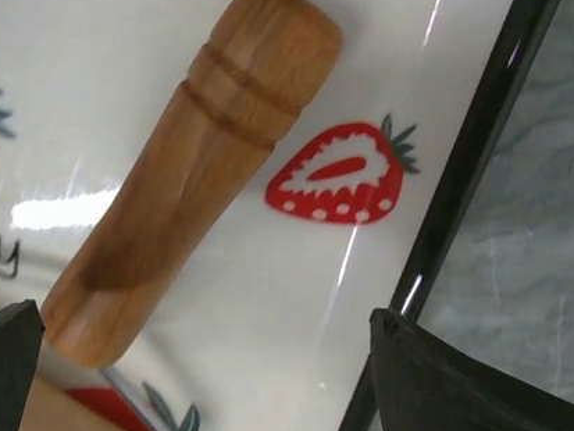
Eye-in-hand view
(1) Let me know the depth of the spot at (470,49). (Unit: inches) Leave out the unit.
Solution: 6.3
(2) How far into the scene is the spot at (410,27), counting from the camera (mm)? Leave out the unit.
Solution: 159
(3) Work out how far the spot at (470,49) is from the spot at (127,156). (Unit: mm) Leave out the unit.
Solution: 98
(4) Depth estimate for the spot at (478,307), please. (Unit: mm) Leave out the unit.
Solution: 191
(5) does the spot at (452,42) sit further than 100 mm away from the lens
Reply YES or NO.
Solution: YES.
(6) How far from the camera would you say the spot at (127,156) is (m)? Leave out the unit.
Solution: 0.176
